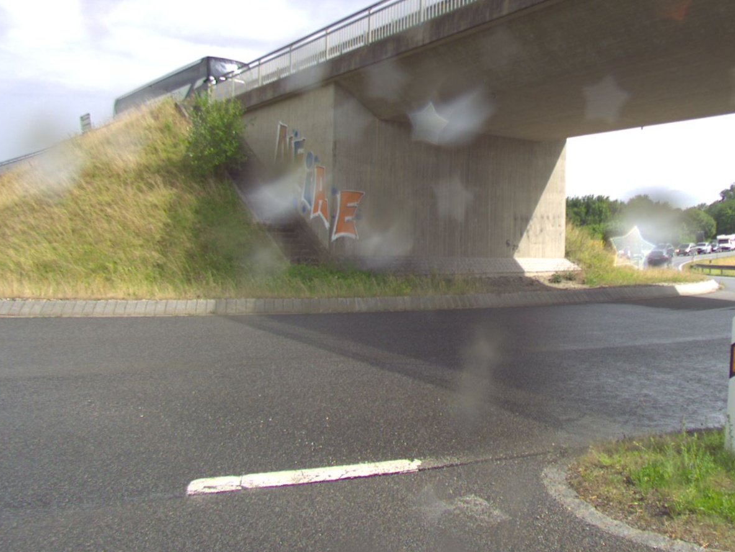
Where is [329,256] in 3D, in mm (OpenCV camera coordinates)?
(-1114, -576, 18500)

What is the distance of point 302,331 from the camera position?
10.0m

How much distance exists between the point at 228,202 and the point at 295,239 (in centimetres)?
232

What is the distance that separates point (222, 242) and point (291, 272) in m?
2.35

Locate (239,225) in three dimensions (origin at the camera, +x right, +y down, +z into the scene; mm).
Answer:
(-3658, -1427, 18250)

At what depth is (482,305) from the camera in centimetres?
1322

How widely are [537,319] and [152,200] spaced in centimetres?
1211

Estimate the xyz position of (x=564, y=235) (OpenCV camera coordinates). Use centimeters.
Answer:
(815, -161, 2492)

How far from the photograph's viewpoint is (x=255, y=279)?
15.5 m

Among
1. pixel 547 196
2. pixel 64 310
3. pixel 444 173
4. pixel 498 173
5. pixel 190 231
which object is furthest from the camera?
pixel 547 196

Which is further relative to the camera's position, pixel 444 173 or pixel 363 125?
pixel 444 173

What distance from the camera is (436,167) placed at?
20823mm

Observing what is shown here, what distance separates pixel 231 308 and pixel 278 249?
5.71 m

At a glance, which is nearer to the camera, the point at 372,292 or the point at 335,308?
the point at 335,308

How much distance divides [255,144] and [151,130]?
3515mm

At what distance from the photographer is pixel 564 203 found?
24.8 metres

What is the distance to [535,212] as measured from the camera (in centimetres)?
2376

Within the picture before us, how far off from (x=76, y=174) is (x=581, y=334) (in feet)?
55.3

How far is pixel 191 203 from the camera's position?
61.4 feet

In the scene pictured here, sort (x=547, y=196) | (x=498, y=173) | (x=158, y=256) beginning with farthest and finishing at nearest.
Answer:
(x=547, y=196) > (x=498, y=173) > (x=158, y=256)

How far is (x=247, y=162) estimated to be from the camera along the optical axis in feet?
71.6

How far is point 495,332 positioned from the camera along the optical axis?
9.95 m

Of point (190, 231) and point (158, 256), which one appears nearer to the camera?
point (158, 256)
